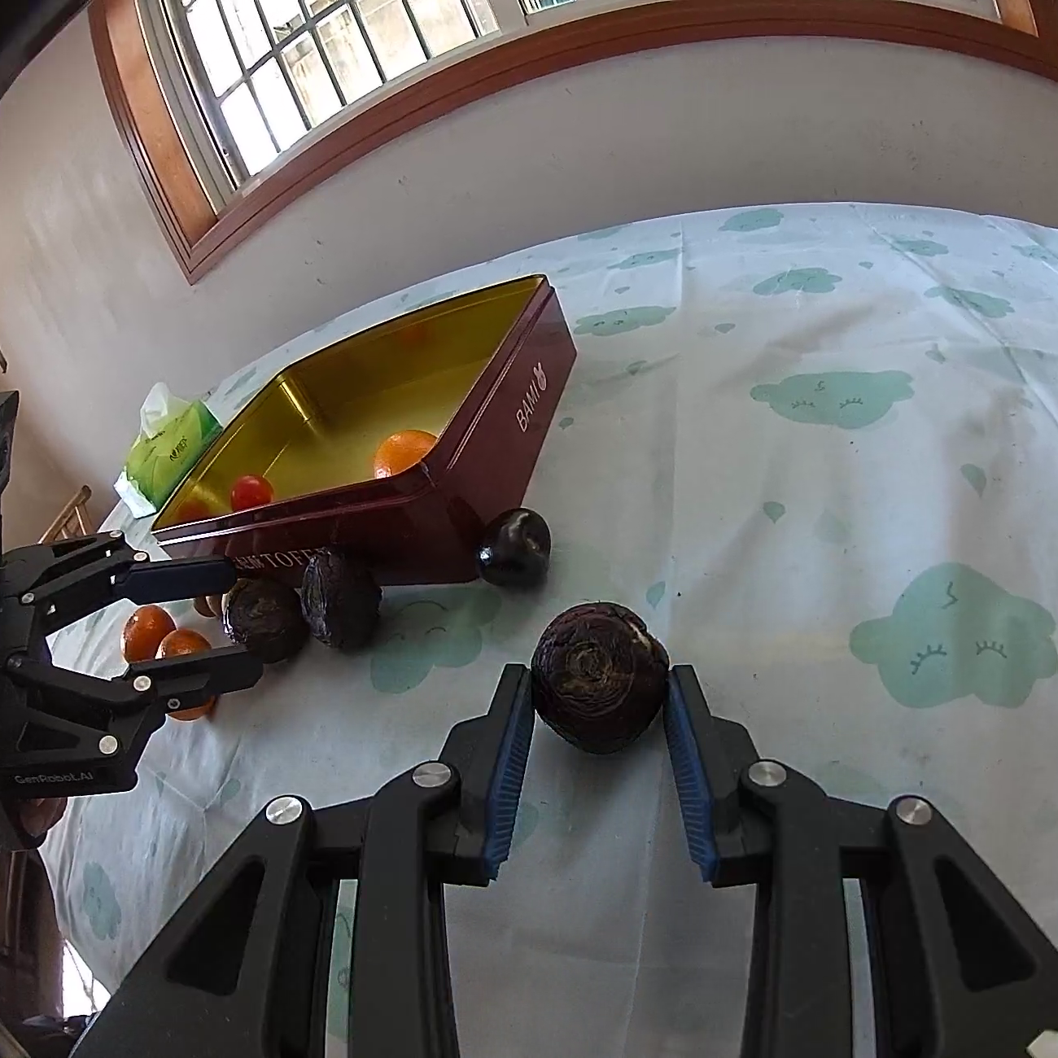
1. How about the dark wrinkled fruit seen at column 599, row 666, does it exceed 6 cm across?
No.
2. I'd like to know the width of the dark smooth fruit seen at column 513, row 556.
2.4 cm.
